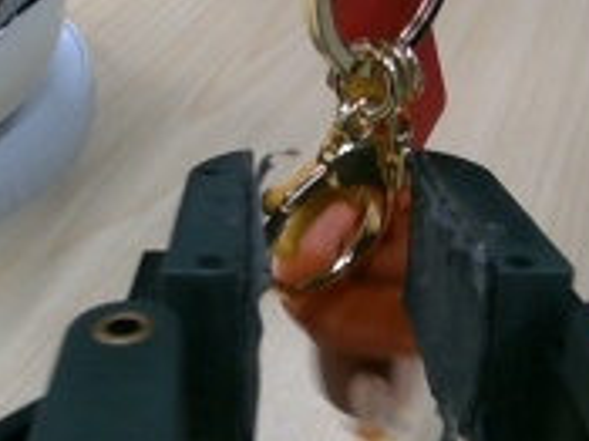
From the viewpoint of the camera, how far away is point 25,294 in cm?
24.2

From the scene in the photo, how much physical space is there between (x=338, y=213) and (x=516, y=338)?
36 mm

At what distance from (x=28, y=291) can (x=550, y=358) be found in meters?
0.20

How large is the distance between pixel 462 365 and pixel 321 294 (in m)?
0.03

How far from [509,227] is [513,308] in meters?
0.01

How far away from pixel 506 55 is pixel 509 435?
0.30 meters

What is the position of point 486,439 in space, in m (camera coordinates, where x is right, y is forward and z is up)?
(0.021, 0.083, -0.024)

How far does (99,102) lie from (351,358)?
0.23 meters

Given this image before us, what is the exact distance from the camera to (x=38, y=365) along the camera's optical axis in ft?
0.73

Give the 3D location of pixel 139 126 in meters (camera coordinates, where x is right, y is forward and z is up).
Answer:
(-0.065, 0.302, 0.040)

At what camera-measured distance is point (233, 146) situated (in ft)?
0.97

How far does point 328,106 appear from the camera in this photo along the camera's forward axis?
316 millimetres

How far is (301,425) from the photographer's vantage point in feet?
0.70

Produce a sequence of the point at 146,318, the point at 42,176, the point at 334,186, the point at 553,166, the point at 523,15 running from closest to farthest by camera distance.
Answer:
the point at 146,318, the point at 334,186, the point at 42,176, the point at 553,166, the point at 523,15

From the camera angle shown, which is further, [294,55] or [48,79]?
[294,55]

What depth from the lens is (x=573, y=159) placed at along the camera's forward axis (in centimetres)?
29.9

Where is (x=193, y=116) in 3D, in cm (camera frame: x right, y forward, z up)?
(-4.3, 30.8, 4.5)

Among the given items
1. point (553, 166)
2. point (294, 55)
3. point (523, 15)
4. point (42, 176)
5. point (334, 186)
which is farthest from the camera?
point (523, 15)

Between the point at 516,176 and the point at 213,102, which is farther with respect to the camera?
the point at 213,102

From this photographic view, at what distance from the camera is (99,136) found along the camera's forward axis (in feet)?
0.97

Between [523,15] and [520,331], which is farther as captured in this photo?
[523,15]

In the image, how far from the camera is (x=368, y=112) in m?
0.10

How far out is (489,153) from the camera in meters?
0.30
